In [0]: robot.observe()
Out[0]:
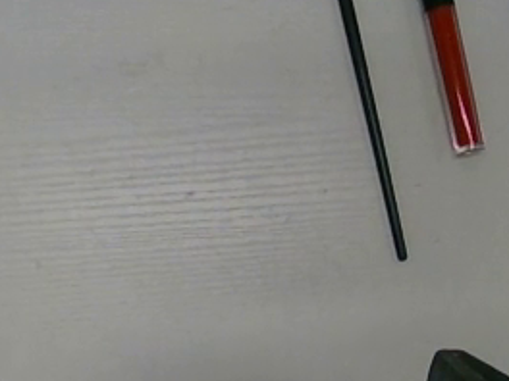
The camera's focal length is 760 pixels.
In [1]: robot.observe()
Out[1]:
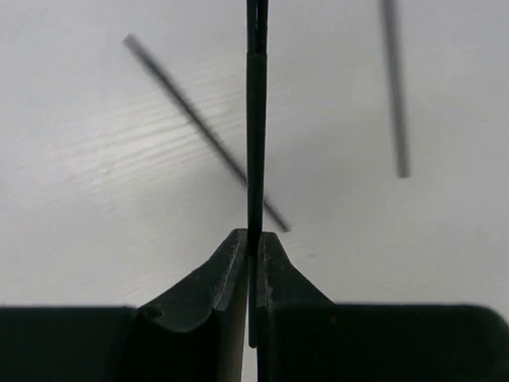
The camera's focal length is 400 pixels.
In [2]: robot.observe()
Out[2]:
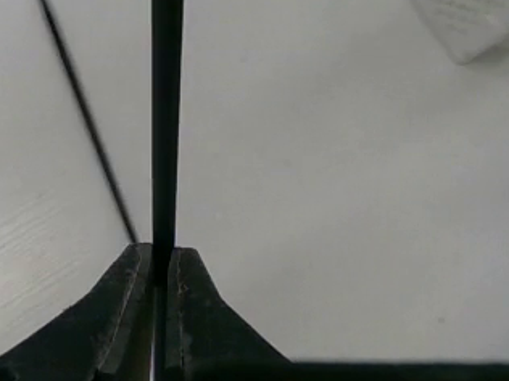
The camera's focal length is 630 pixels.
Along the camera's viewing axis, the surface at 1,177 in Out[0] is 0.335 metres out.
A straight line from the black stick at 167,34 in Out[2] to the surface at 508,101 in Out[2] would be 0.361 metres long.
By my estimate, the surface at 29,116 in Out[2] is 0.338 metres from the camera.
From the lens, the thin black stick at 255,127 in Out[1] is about 0.122 metres away.
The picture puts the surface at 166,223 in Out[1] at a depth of 0.245 metres.
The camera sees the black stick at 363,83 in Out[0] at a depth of 0.344 metres.
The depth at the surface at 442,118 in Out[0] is 0.346 metres.
